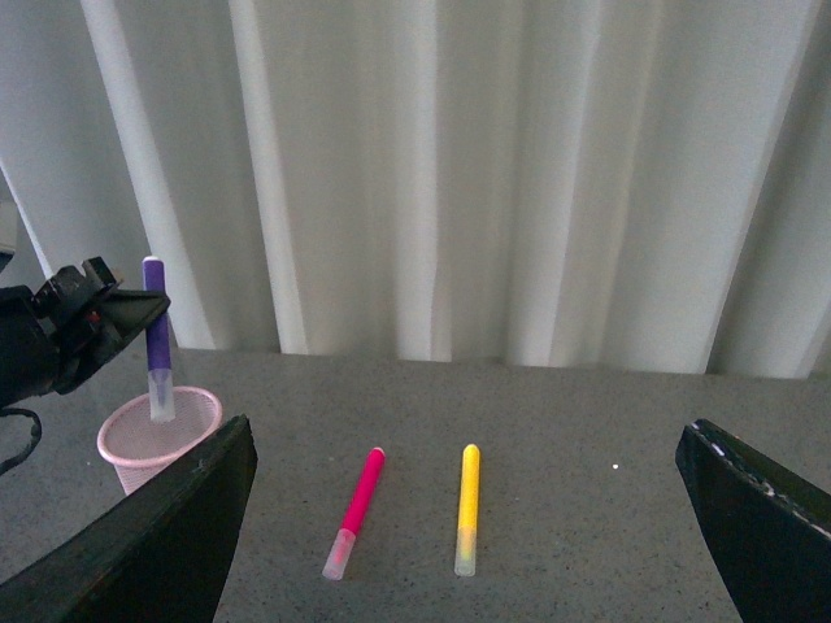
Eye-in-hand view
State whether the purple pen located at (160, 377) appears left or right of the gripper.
left
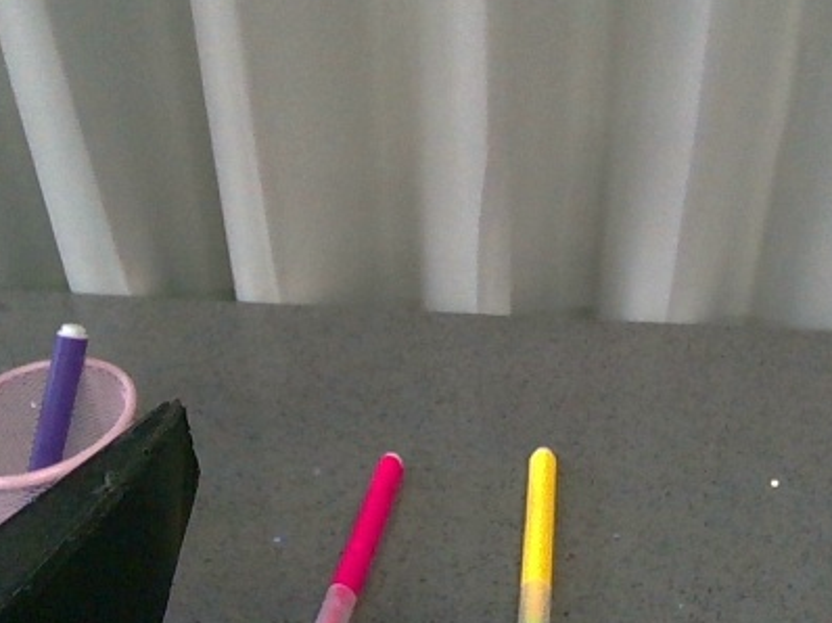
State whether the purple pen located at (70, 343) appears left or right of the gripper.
left
